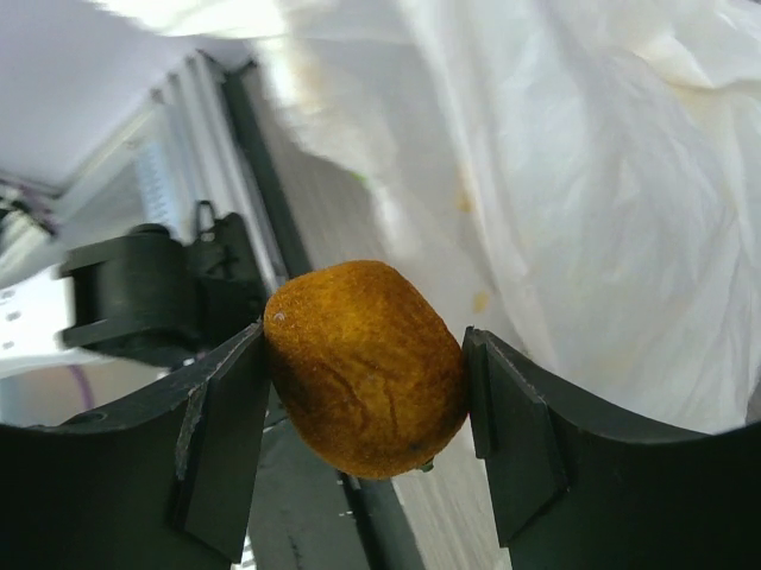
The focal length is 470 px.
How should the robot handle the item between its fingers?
Grip gently to avoid squashing it
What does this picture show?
A black two-fingered gripper holds a round, brownish-orange object that looks like a fruit, with crumpled white plastic and blurry equipment behind it.
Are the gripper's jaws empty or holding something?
Holding something
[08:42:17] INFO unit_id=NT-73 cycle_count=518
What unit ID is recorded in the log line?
NT-73
Give your best guess for how wide the small orange fruit near (x=359, y=362) is.
Maybe 0.054 m.
